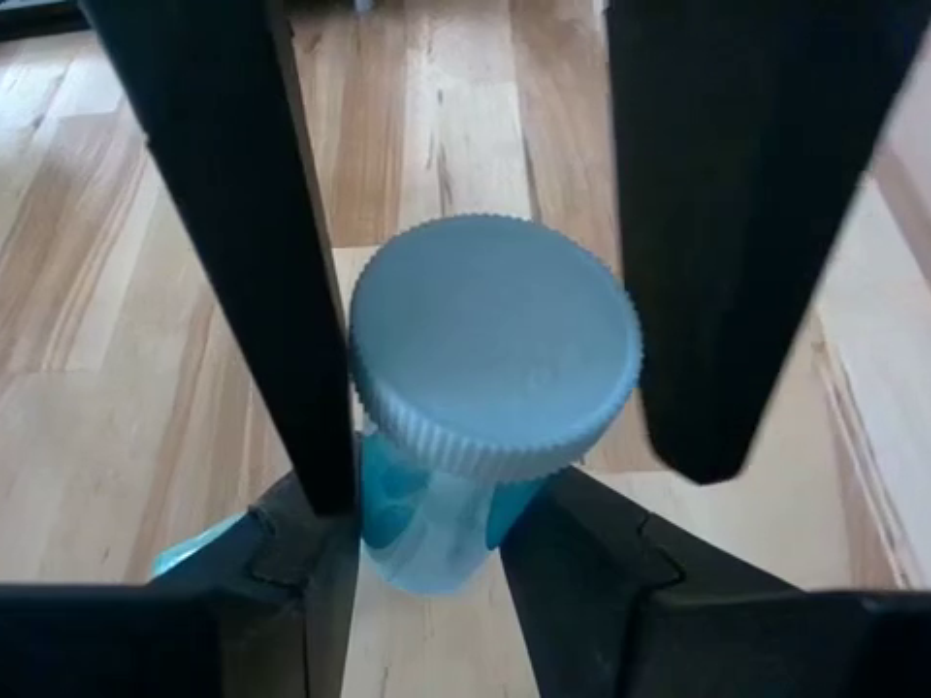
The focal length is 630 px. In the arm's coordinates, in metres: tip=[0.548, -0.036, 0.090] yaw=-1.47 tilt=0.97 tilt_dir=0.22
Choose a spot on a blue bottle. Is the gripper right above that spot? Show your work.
Blue bottle: at (464, 415)
Going straight down, the gripper lands at: (438, 463)
Error right in the image ~ 0.006 m
Error up in the image ~ -0.018 m, ignoring height (the point only appears above the landing spot because of the viewpoint)
Image right, in the arm's axes = (cos(yaw), sin(yaw)) = (cos(-1.47), sin(-1.47)) = (0.101, -0.995)
Image up, in the arm's axes = (-sin(yaw), cos(yaw)) = (0.995, 0.101)
Move = error right * image right + error up * image up = 0.006 * (0.101, -0.995) + (-0.018) * (0.995, 0.101) = (-0.017, -0.008) m
Target = tip + move = (0.548, -0.036) + (-0.017, -0.008) = (0.531, -0.044) m
Distance to move = sqrt((-0.017)**2 + (-0.008)**2) = 0.019 m
Lined up (within 0.02 m)? 0.019 < 0.02, so yes
